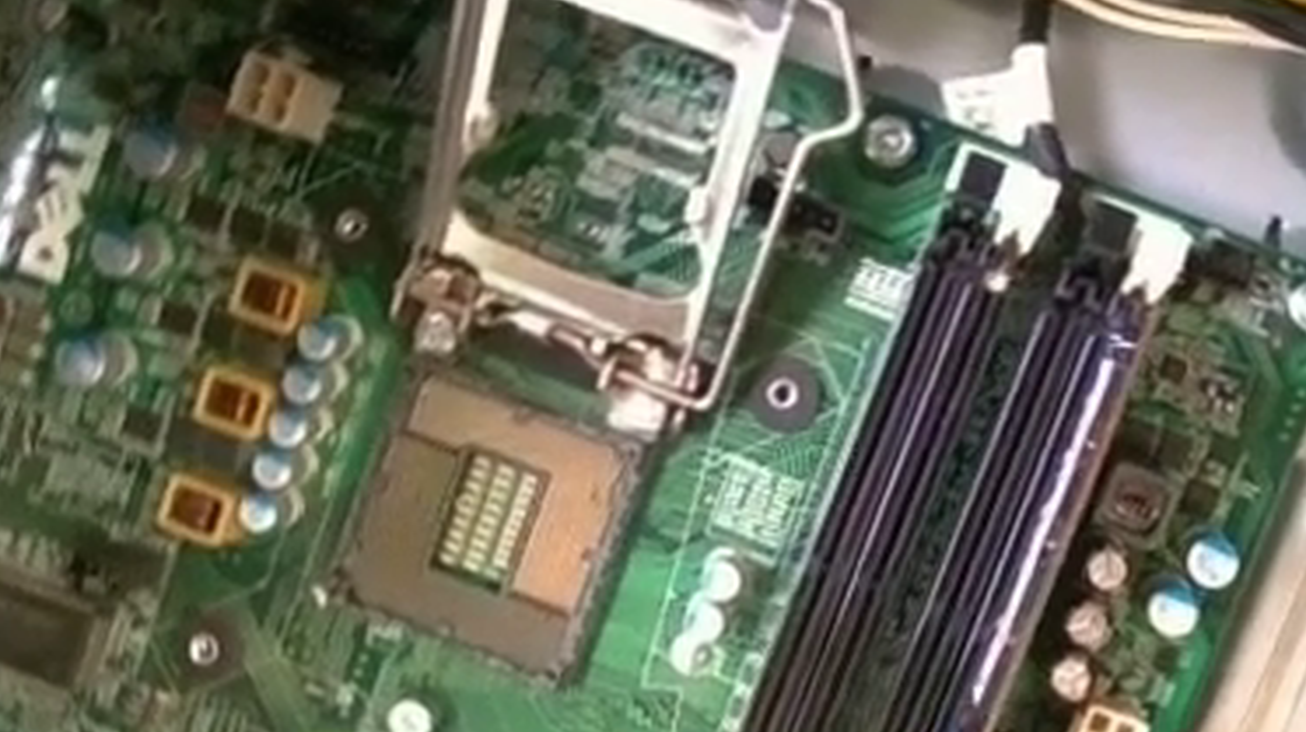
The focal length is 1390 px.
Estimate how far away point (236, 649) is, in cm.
23.0
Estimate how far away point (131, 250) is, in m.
0.215
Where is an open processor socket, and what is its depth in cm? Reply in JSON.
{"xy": [495, 516], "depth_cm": 22.6}
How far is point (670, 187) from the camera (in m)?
0.221
